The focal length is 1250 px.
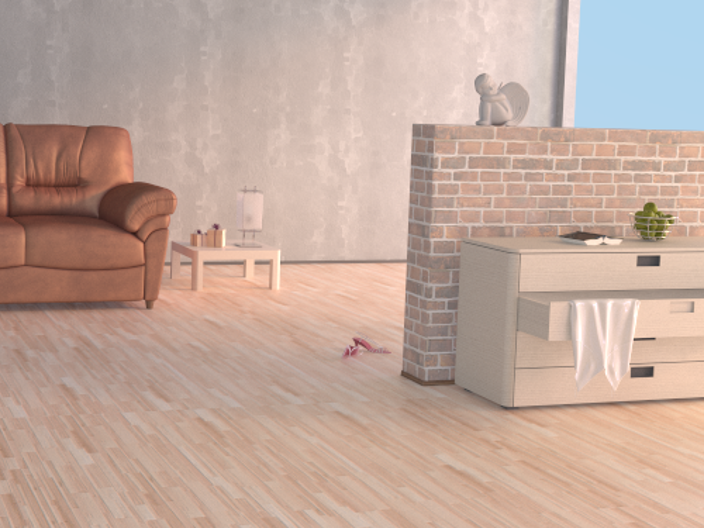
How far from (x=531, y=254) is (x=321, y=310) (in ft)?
7.58

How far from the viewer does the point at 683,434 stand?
15.1 feet

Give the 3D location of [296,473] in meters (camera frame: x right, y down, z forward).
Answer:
(-0.17, 0.64, 3.86)

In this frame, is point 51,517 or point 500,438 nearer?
point 51,517

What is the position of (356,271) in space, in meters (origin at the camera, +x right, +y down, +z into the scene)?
(0.03, 0.05, 8.57)

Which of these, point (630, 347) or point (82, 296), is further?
point (82, 296)

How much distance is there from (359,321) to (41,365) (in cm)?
196

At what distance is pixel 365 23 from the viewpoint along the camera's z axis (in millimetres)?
8790

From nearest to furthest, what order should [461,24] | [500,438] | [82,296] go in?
[500,438] < [82,296] < [461,24]

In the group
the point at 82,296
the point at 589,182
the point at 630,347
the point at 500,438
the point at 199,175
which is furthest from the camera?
the point at 199,175

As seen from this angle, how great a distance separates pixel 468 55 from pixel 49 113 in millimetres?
3084

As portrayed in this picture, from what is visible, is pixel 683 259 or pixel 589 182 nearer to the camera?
pixel 683 259

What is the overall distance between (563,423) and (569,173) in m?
1.15

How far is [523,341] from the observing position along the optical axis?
15.7 ft

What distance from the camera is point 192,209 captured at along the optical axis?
846 cm

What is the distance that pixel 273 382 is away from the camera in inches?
200

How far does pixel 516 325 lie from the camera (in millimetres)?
4761

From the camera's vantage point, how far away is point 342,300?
7.26 m

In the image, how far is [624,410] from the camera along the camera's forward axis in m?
4.93

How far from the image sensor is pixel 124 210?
655cm

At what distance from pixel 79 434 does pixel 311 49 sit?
500cm

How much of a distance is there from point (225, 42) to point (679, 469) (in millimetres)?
5117

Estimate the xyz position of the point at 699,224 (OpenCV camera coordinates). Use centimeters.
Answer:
(149, -18, 560)
